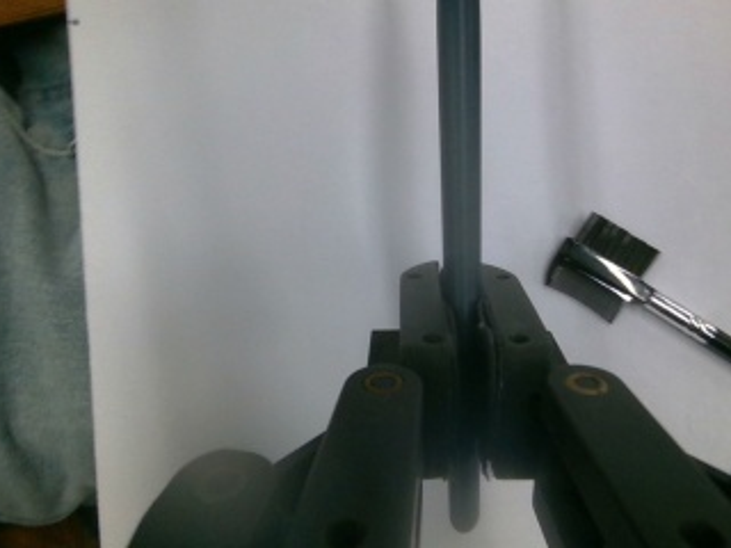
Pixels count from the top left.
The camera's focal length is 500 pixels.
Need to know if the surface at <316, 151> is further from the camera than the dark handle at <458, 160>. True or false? true
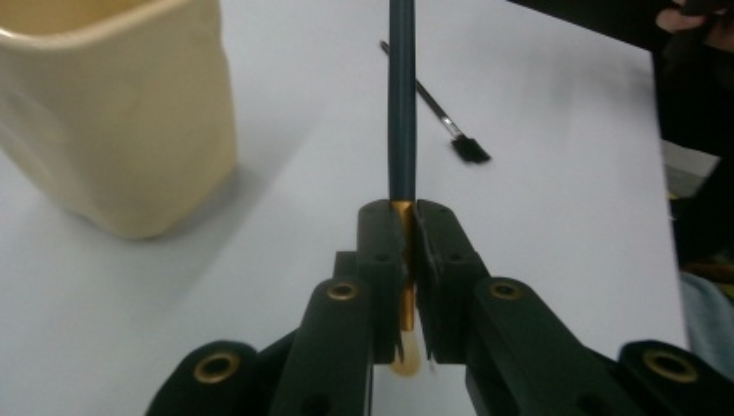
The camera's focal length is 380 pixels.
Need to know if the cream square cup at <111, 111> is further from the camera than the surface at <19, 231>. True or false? false
